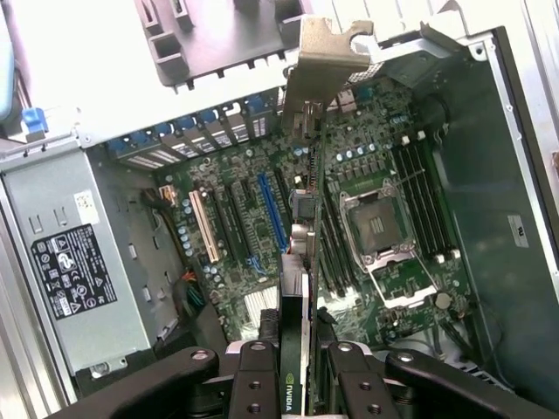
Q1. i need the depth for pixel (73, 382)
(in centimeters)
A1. 26.5 centimeters

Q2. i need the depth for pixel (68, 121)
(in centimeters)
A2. 28.4 centimeters

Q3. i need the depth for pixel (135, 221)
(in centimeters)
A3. 32.0 centimeters

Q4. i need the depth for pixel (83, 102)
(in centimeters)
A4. 42.0 centimeters

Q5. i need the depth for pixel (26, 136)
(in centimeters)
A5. 26.4 centimeters

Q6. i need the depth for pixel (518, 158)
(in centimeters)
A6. 27.1 centimeters

